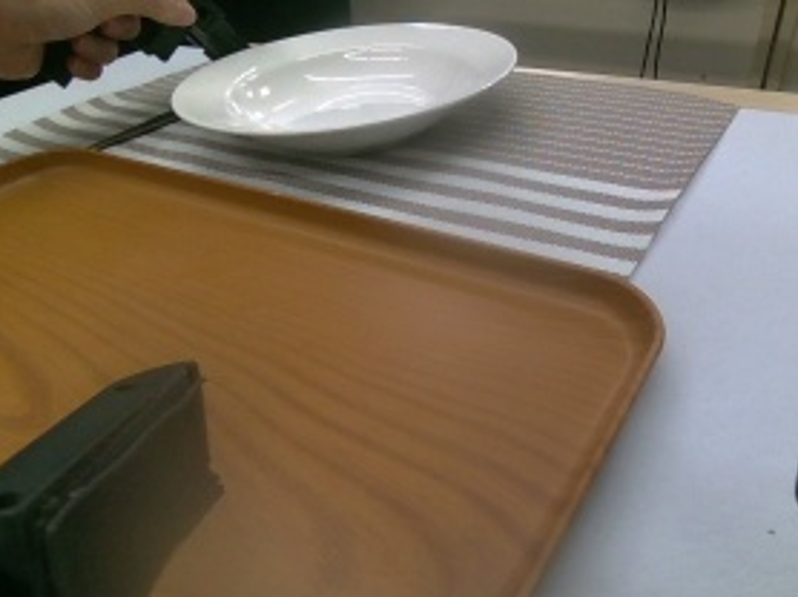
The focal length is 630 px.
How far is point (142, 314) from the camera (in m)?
0.249
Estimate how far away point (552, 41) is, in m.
1.393
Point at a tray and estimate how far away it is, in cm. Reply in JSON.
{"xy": [193, 345], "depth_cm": 23.1}
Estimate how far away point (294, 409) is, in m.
0.201
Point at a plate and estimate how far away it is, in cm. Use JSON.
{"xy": [340, 76], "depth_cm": 44.2}
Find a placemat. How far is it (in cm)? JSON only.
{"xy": [612, 159], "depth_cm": 33.1}
